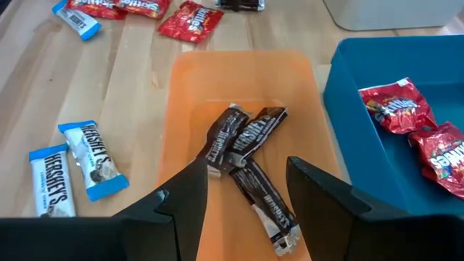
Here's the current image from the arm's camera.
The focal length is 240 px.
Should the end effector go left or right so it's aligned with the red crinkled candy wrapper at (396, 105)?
Right, that's it.

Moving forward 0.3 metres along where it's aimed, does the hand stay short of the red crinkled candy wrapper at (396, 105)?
no

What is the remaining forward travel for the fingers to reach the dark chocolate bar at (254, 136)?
That'd be 4.7 inches.

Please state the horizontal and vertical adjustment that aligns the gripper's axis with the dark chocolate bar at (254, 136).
Go 0.4 inches right and 1.3 inches down.

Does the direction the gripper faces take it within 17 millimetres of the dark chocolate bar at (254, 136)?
no

